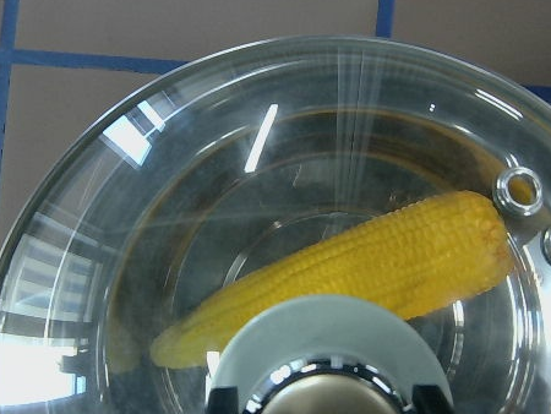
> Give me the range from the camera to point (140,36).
14.4 inches
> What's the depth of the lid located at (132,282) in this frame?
9.7 inches
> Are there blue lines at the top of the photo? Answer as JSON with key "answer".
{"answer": "yes"}
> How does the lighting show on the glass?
Bright light makes white glare and reflections on the glass, strongest at the left.
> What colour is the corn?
Golden yellow
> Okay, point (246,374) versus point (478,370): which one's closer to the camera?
point (246,374)
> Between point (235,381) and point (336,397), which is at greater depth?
point (235,381)
